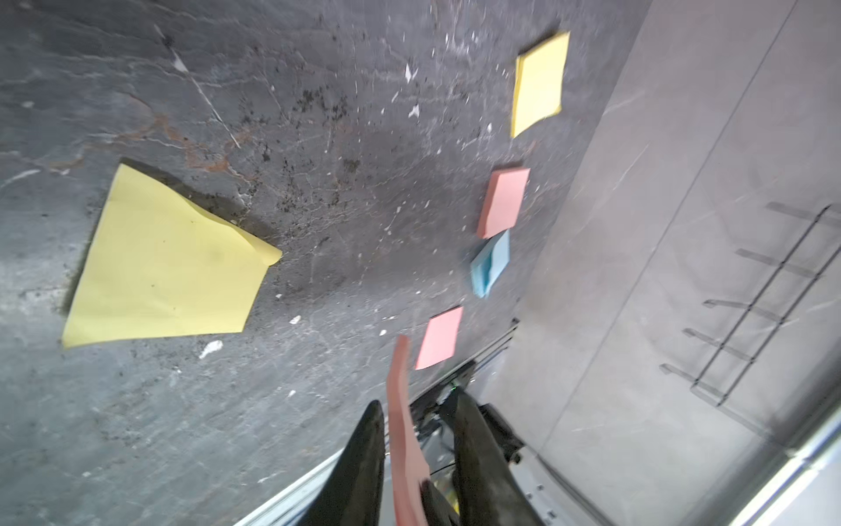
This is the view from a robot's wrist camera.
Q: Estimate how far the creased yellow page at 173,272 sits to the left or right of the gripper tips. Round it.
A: Left: 12 cm
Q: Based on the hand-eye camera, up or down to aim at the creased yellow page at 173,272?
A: Up
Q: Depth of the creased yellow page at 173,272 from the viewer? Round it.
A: 14 cm
